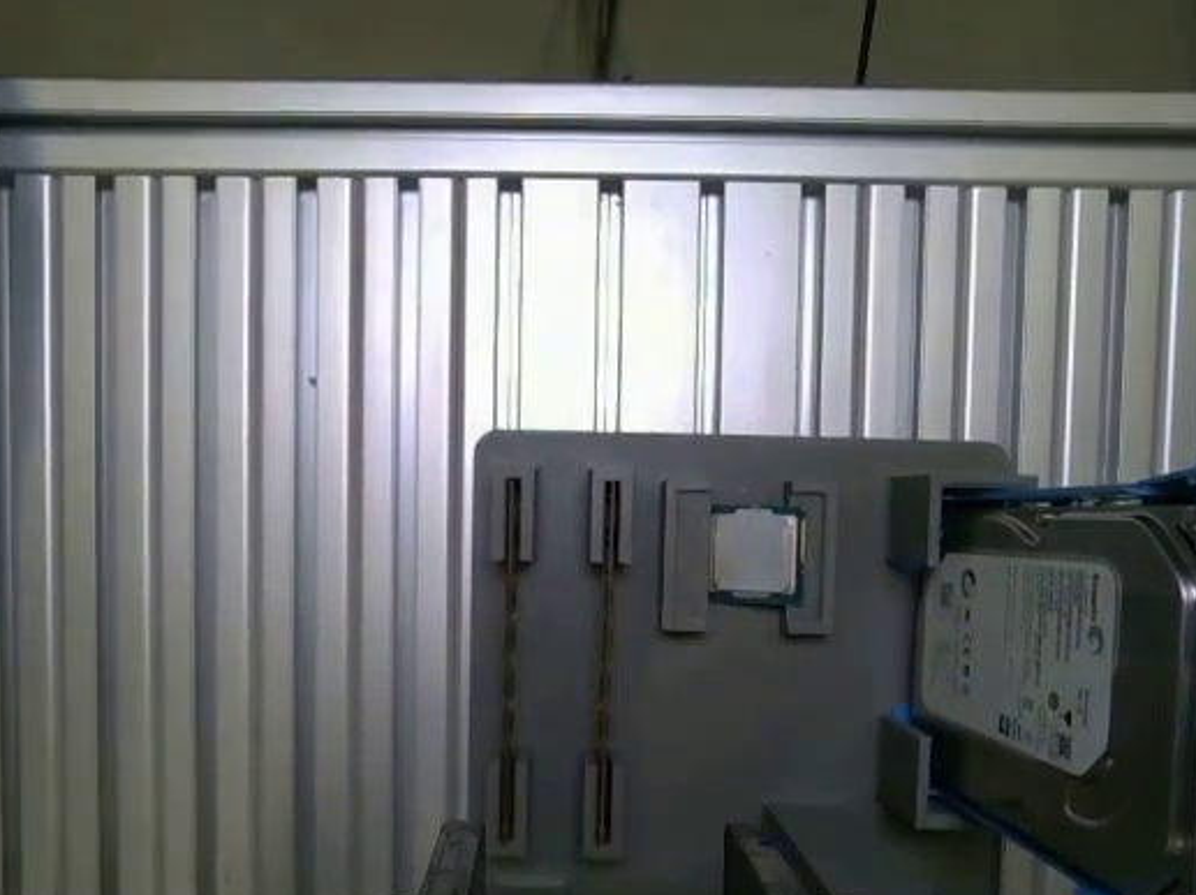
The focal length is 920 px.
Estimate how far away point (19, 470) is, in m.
0.359
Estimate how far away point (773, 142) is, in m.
0.352
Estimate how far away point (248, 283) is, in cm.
35.6
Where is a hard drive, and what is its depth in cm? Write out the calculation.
Pixel: (1081, 704)
Edge pixels: (1085, 879), (1102, 505)
Apparent span = √((1102 − 1085)² + (879 − 505)²) = 374 px
Actual span ≈ 10.1 cm
Depth = focal length × actual span / apparent span = 920 × 10.1 / 374 = 24.8 cm
